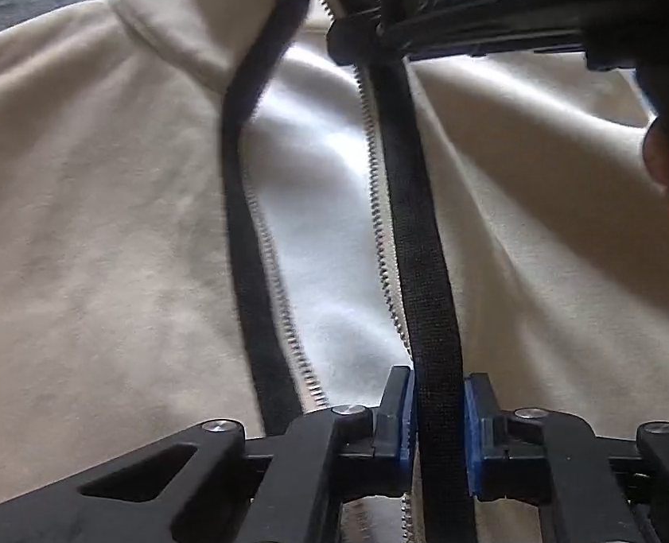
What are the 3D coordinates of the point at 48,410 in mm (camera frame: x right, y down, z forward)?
(-89, 42, 165)

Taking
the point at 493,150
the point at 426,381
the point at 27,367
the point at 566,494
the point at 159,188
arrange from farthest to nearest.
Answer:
the point at 493,150, the point at 159,188, the point at 27,367, the point at 426,381, the point at 566,494

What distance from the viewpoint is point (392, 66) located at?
0.162 m

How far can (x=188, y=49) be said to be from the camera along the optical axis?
0.234 m

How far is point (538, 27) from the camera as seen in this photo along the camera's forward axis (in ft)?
0.436

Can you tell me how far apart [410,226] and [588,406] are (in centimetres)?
10.6

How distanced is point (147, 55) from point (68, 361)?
0.425 feet

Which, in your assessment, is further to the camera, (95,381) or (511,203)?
(511,203)

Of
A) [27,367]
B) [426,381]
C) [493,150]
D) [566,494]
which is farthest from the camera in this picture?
[493,150]

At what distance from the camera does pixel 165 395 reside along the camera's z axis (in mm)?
174

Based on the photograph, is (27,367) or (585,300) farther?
(585,300)

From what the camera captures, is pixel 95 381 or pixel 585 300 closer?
pixel 95 381

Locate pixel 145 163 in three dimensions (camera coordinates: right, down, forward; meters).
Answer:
(-0.071, -0.039, 0.212)

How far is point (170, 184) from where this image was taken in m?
0.209

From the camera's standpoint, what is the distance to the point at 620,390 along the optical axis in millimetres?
206

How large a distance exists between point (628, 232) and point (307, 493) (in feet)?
0.710

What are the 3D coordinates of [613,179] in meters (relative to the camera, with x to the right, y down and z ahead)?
(0.124, -0.042, 0.246)

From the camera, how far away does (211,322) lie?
0.616 ft

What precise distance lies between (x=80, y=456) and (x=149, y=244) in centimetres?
7.4

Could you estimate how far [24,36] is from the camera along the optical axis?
0.695 feet

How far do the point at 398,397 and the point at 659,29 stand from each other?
10.4cm

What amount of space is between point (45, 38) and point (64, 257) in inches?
3.93

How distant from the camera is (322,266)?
8.27 inches
